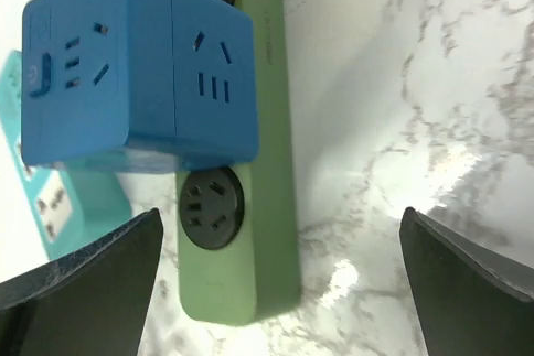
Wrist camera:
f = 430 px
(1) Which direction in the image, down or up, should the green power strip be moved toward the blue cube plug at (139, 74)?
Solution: up
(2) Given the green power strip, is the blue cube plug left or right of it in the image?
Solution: left
